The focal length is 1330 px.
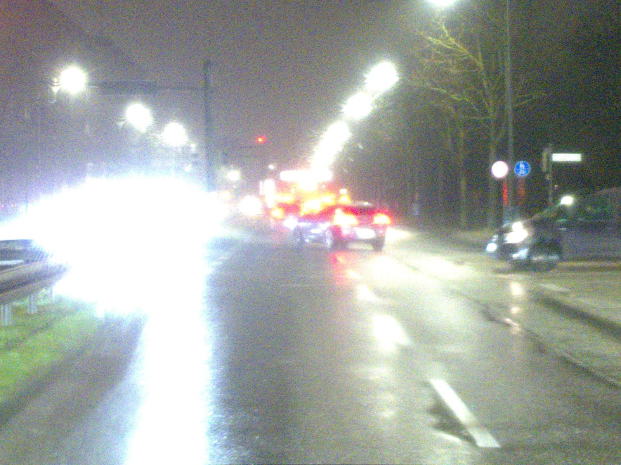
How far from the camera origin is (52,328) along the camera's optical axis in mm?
13784

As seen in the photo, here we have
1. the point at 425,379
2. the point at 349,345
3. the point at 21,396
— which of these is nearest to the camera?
the point at 21,396

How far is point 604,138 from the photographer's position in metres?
45.8

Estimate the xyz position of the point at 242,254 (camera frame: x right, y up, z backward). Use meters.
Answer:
(-2.16, -0.71, -42.28)

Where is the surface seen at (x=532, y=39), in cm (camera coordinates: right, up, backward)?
(973, 841, -5830)

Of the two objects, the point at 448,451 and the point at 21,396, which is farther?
the point at 21,396

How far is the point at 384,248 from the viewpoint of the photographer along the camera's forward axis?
40.9 m

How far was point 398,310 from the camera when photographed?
18522 millimetres

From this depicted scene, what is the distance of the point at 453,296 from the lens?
846 inches

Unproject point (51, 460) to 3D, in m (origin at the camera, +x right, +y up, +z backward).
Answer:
(-1.56, -1.37, -8.03)

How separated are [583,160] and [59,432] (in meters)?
38.8

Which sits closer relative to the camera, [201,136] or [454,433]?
[454,433]

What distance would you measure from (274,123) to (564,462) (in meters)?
34.6

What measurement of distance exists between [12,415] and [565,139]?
1515 inches

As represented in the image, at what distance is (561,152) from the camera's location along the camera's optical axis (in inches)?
1804

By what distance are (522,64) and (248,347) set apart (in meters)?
39.8

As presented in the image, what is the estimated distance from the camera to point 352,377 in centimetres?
1187

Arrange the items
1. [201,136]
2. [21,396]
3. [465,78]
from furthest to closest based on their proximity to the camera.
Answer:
[465,78] > [201,136] > [21,396]

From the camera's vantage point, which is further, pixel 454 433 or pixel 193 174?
pixel 193 174

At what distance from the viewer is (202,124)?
4211 cm

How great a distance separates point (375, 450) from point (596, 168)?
127 feet

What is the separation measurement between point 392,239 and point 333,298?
2053 cm

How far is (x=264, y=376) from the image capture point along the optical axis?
468 inches
